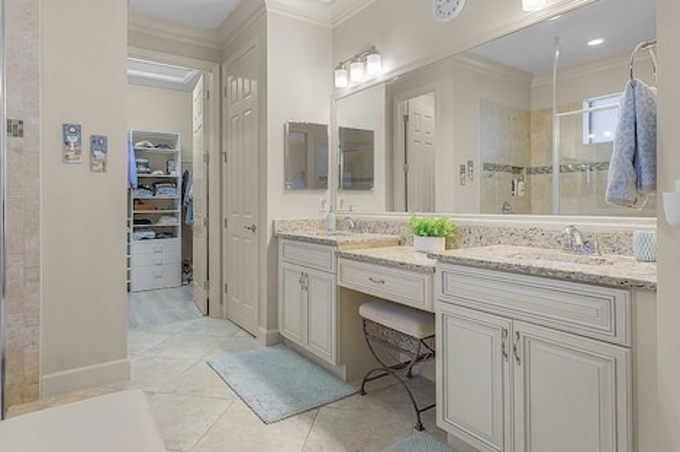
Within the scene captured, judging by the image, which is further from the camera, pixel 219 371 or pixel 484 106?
pixel 219 371

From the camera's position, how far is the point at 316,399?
2.29m

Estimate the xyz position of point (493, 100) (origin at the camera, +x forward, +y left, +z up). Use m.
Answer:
(2.09, -0.82, 0.67)

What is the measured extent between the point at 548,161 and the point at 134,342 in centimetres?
315

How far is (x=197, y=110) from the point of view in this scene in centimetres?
419

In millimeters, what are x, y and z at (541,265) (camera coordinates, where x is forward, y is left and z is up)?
(1362, -675, -129)

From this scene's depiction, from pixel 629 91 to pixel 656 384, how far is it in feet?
2.84

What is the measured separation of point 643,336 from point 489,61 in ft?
4.95

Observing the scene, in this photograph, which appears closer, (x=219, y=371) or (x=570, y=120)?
(x=570, y=120)

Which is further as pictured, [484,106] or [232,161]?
[232,161]

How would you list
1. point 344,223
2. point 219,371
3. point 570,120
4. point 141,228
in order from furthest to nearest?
point 141,228, point 344,223, point 219,371, point 570,120

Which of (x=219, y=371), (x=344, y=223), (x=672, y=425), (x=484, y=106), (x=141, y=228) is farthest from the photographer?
(x=141, y=228)

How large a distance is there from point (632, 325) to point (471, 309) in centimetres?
54

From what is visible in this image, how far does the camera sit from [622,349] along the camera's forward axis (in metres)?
1.19

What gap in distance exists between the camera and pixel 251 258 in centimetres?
328

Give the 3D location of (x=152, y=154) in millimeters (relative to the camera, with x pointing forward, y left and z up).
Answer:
(5191, 2513, 972)

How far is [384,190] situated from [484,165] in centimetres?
84

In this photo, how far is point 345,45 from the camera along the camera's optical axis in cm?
308

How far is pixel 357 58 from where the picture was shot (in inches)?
113

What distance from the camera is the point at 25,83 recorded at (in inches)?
83.6

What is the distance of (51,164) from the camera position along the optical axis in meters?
2.24

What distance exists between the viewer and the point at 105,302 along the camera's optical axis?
96.9 inches

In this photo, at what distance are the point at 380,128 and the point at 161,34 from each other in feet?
7.16
